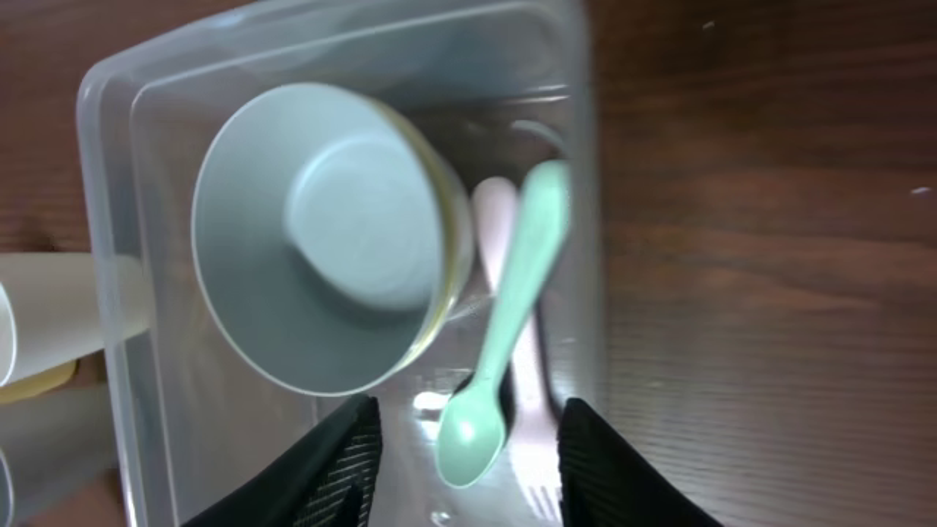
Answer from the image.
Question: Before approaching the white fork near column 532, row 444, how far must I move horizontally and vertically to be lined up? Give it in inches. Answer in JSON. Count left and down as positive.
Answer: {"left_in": -1.2, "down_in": 3.9}

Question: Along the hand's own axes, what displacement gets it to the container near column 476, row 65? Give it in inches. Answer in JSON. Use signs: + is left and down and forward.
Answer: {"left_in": -0.2, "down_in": -2.5, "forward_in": 6.0}

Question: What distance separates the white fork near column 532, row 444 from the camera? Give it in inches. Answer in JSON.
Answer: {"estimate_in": 8.7}

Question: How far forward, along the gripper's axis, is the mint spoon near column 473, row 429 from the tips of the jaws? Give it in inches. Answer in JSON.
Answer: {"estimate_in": 3.9}

